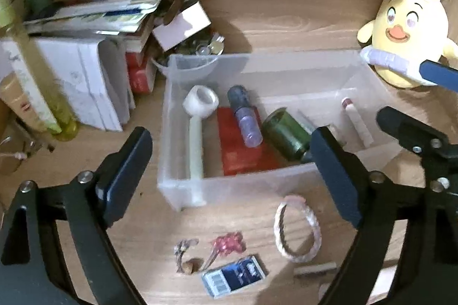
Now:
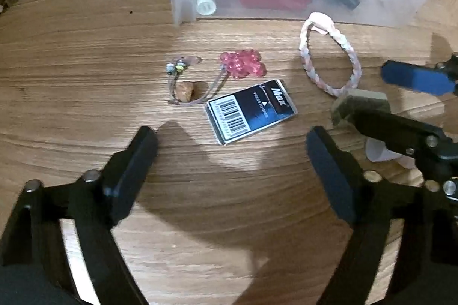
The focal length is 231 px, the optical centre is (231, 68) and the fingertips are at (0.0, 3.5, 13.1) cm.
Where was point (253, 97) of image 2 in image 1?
[233, 271]
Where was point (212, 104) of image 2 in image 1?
[206, 275]
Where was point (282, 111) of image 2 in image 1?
[253, 279]
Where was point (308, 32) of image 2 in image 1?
[282, 213]
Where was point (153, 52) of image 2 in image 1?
[162, 233]
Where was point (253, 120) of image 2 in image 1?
[233, 285]
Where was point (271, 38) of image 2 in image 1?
[251, 219]
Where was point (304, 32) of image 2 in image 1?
[278, 213]
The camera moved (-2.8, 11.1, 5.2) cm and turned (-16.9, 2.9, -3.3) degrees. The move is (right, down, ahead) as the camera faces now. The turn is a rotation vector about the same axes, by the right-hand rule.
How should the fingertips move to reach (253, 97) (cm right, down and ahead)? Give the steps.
Same point in image 1: (233, 271)
Lens distortion: too large to triangulate
Depth: about 13.7 cm
Right of the camera = (x - centre x) * depth / focal length = (253 - 231) * 13.7 / 231 = 1.3 cm
Down from the camera = (y - centre y) * depth / focal length = (97 - 68) * 13.7 / 231 = 1.7 cm
From the fingertips = (right, down, depth) - fingertips = (1.3, 1.7, 13.7) - (0.0, 3.5, 13.1) = (1.3, -1.8, 0.6) cm
Would closing now pinch that exact spot? maybe
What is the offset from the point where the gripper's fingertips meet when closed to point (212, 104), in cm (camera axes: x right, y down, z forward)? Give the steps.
Same point in image 1: (206, 275)
Lens distortion: too large to triangulate
Depth: about 13.2 cm
Right of the camera = (x - centre x) * depth / focal length = (212 - 231) * 13.2 / 231 = -1.1 cm
Down from the camera = (y - centre y) * depth / focal length = (104 - 68) * 13.2 / 231 = 2.1 cm
From the fingertips = (right, down, depth) - fingertips = (-1.1, 2.1, 13.2) - (0.0, 3.5, 13.1) = (-1.1, -1.4, 0.1) cm
Would closing now pinch that exact spot? maybe
